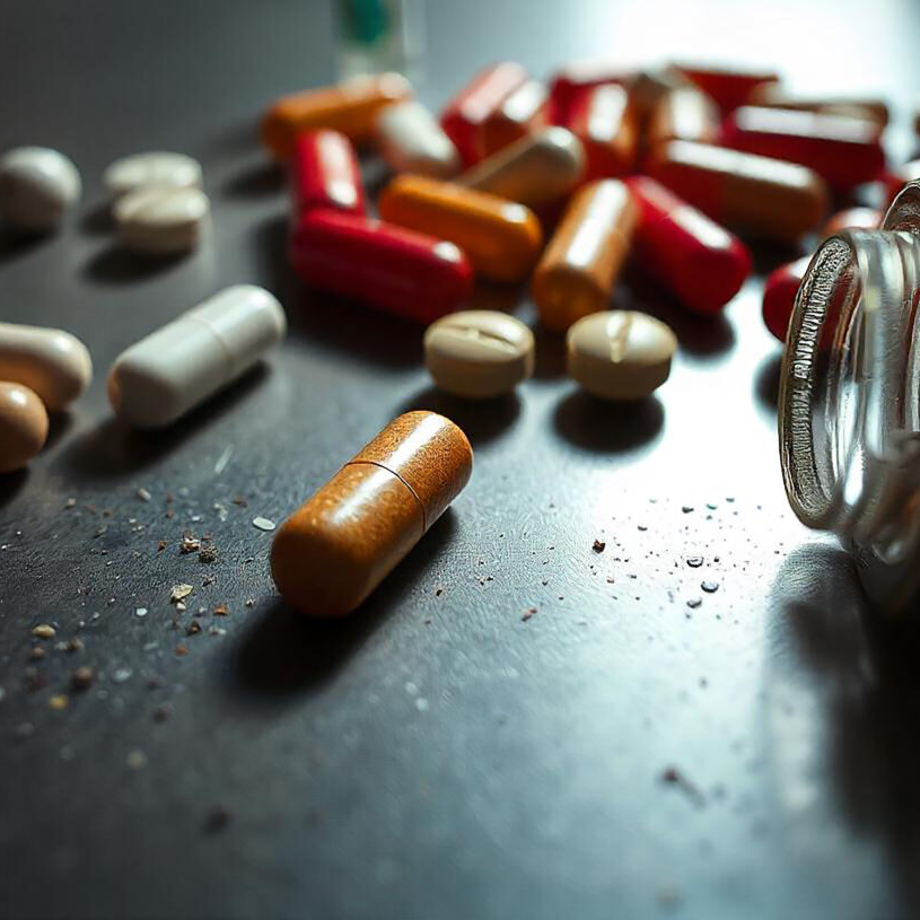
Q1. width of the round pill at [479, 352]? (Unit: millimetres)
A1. Just about 11 millimetres.

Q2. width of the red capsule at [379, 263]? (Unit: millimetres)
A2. Just about 9 millimetres.

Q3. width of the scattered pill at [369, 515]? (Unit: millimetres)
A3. Just about 9 millimetres.

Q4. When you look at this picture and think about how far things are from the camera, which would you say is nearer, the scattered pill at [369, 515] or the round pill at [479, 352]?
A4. The scattered pill.

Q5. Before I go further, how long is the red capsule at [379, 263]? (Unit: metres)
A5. Estimated 0.021 metres.

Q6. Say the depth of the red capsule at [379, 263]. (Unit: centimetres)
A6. 20.9 centimetres from the camera.

